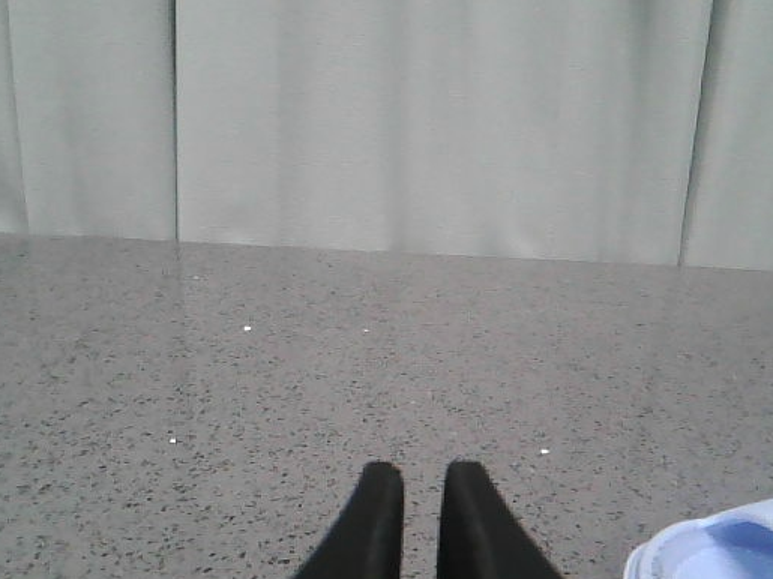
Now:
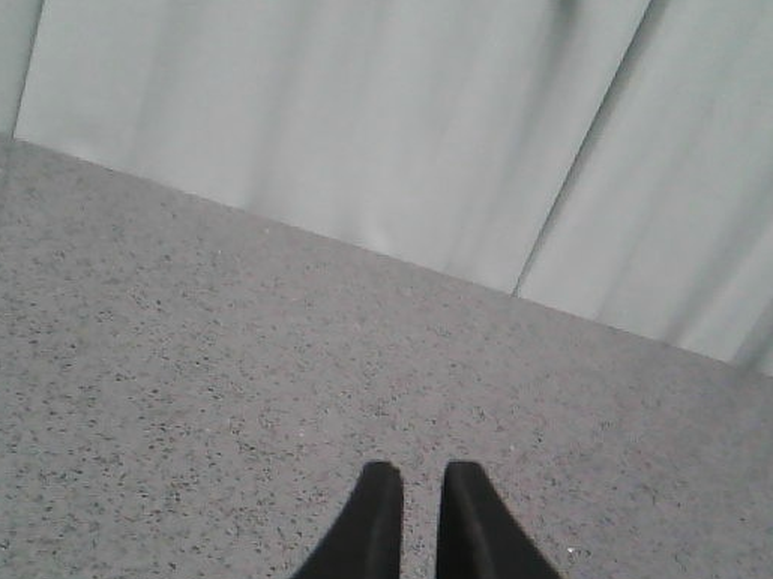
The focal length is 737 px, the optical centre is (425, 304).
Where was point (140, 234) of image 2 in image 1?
[304, 282]
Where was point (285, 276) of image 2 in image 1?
[445, 289]
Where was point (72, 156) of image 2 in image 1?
[231, 244]
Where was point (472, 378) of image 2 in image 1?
[663, 333]
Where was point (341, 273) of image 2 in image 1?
[497, 279]
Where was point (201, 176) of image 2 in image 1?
[344, 231]
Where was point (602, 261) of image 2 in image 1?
[765, 205]
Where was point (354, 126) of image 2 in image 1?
[472, 143]
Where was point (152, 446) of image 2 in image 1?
[363, 422]
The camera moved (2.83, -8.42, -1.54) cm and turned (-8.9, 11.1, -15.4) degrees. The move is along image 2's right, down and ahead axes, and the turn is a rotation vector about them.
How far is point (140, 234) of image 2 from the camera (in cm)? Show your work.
Same point in image 1: (304, 282)
Lens distortion: small
Without the rotation = (304, 282) rotated by (8.9, -11.1, 15.4) degrees = (175, 109)
Parallax in y = 109 - 234 = -125 px
Pixels from centre = 109 - 304 = -195 px
Depth = (focal length * move down - pixels from centre * move ahead) / parallax = (737 * (-8.42) - (-195) * (-1.54)) / (-125) = (-6205.54 - 300.3) / (-125) = -6505.84 / (-125) = 52.0 cm
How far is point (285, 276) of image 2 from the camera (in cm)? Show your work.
Same point in image 1: (445, 289)
Lens distortion: small
Without the rotation = (445, 289) rotated by (8.9, -11.1, 15.4) degrees = (321, 160)
Parallax in y = 160 - 276 = -116 px
Pixels from centre = 160 - 304 = -144 px
Depth = (focal length * move down - pixels from centre * move ahead) / parallax = (737 * (-8.42) - (-144) * (-1.54)) / (-116) = (-6205.54 - 221.76) / (-116) = -6427.3 / (-116) = 55.4 cm
